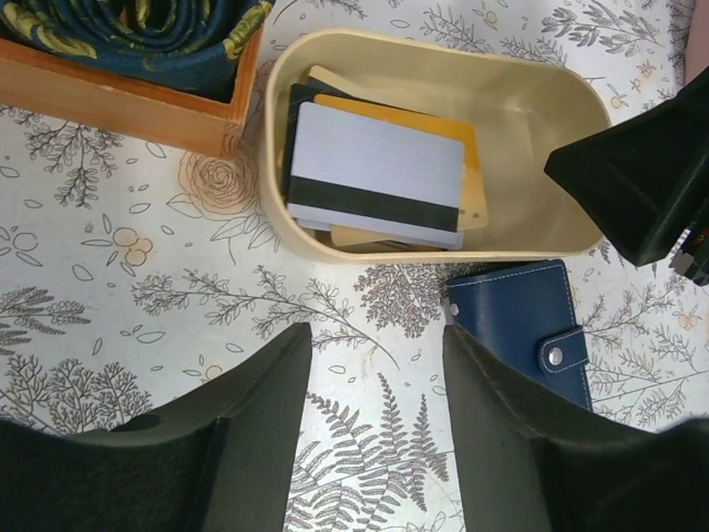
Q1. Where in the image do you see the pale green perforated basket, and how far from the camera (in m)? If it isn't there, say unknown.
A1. unknown

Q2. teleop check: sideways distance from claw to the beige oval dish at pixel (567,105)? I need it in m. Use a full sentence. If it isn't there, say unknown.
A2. The lateral shift required before the jaws line up with the beige oval dish at pixel (567,105) is 0.105 m right.

